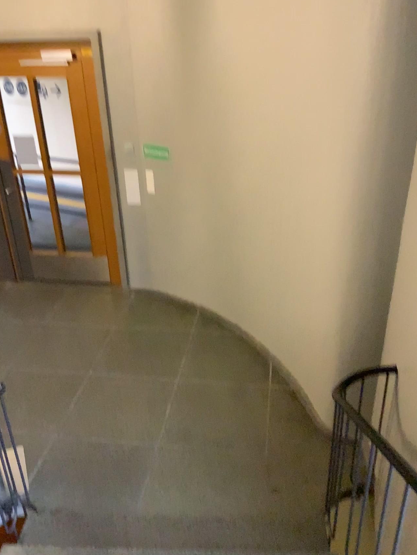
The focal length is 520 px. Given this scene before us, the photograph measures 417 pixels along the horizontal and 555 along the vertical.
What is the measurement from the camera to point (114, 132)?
15.2 feet

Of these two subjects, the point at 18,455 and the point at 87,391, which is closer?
the point at 18,455

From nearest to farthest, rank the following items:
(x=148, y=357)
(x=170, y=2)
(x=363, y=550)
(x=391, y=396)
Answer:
(x=363, y=550) → (x=391, y=396) → (x=170, y=2) → (x=148, y=357)

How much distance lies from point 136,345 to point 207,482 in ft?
5.30

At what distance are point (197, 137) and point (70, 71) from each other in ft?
4.51

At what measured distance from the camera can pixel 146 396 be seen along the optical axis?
4.00m

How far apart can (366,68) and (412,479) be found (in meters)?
1.84

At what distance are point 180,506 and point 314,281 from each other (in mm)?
1599

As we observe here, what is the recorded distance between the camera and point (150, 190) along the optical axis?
4.79 metres

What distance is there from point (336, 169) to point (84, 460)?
2.43m

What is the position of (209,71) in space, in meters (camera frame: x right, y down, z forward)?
(0.01, -1.55, 3.88)

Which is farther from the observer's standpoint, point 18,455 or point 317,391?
point 317,391

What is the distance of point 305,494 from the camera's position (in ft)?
10.4

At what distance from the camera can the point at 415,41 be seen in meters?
2.35

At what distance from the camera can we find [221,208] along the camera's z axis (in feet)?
14.1

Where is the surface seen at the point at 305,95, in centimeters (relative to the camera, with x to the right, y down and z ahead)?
(57, -107, 304)

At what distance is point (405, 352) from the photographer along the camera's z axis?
2554mm

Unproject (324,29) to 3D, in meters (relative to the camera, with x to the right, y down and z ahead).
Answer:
(0.62, -1.32, 2.73)

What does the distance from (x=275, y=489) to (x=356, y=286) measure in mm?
1328

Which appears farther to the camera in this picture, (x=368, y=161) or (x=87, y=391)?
(x=87, y=391)

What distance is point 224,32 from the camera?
3.63m

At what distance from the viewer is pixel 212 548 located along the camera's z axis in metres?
2.70

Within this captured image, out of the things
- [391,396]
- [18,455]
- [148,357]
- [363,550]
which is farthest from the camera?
[148,357]
